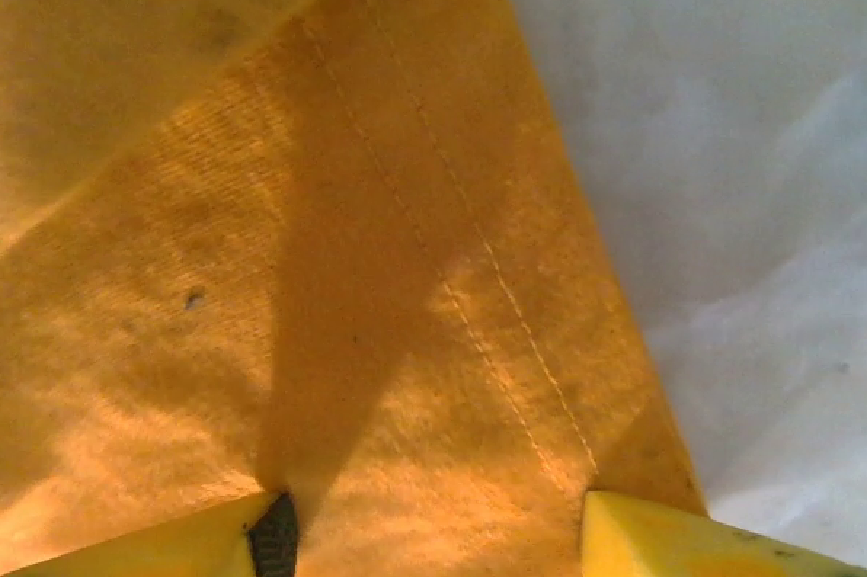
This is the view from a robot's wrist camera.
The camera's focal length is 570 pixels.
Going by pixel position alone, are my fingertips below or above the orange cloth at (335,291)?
below
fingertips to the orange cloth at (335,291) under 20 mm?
no
